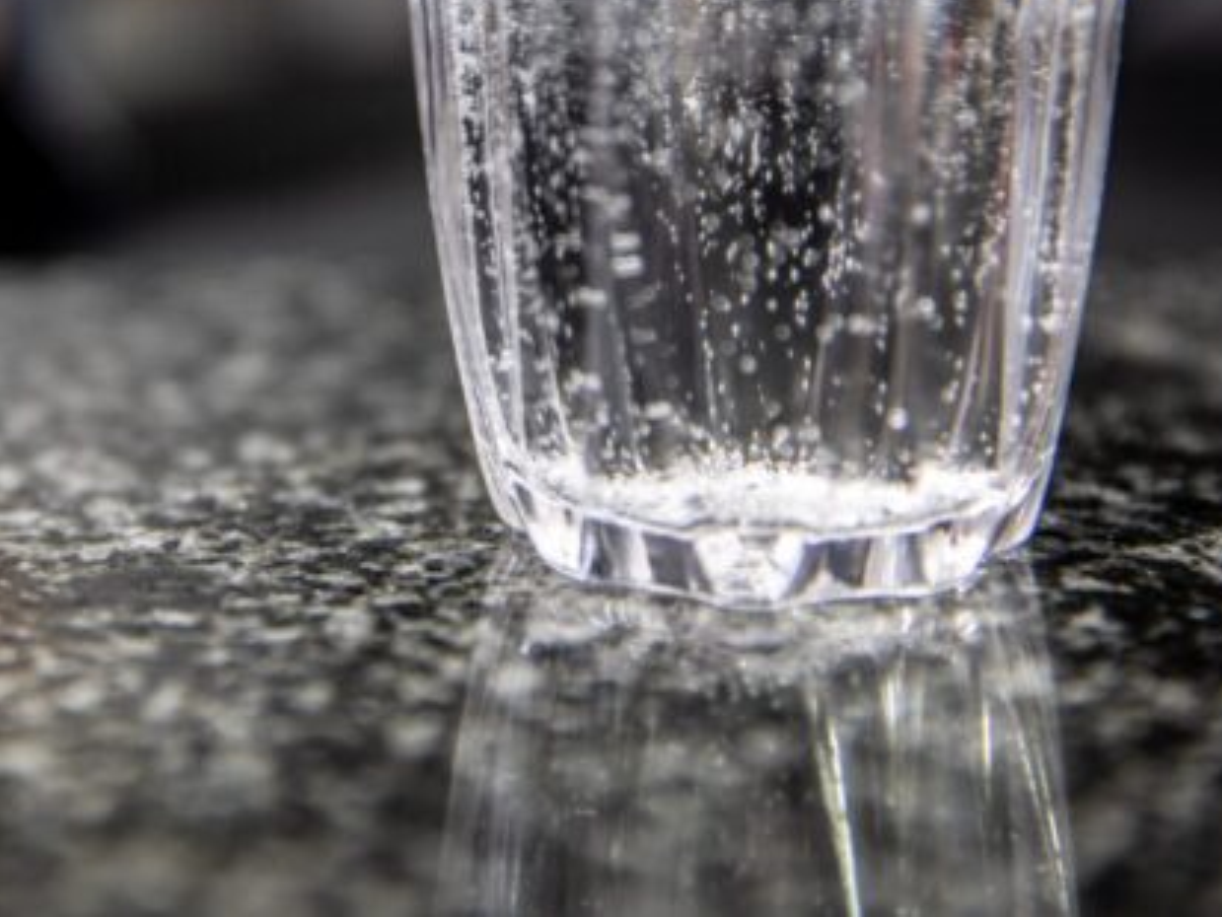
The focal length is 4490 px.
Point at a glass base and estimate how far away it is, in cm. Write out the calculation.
Pixel: (767, 548)
Edges: (507, 519), (1022, 542)
Apparent size = √((1022 − 507)² + (542 − 519)²) = 516 px
Actual size ≈ 4.7 cm
Depth = focal length × actual size / apparent size = 4490 × 4.7 / 516 = 40.9 cm
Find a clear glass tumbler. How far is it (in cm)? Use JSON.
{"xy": [764, 28], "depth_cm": 40.4}
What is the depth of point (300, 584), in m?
0.415
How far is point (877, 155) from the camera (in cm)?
40.7
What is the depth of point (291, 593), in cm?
41.3
